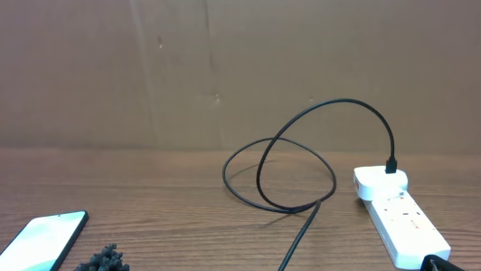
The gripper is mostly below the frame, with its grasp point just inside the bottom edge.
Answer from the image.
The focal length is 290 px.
Looking at the gripper, is the phone at <25, 266> off to its left or its right?

left

Would moving the gripper 11 centimeters in its pointing direction leave it still before the phone at <25, 266>? (yes/no)

yes

